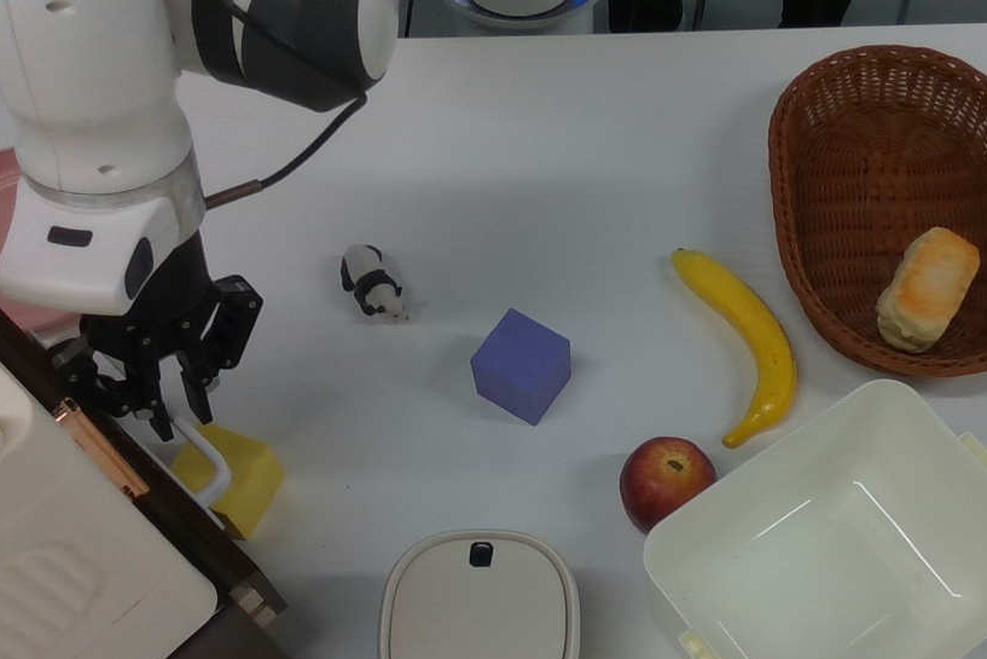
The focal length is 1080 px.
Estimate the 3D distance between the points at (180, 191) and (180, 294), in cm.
7.3
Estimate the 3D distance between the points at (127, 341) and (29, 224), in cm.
12.0
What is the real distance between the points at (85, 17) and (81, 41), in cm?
1.1
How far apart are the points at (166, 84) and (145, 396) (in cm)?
23.3
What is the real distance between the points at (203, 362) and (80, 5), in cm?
26.9
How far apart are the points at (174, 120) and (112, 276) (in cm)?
8.8
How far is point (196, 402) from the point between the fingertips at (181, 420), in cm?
2.1
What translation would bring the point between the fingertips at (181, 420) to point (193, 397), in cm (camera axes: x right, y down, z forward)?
1.3, -1.6, -1.1
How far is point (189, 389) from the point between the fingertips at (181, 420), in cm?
2.4
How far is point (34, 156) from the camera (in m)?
0.54
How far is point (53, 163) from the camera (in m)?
0.54
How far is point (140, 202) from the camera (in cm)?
56.0
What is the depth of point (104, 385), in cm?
67.0
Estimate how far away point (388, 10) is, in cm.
57.3
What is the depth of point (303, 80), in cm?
56.2
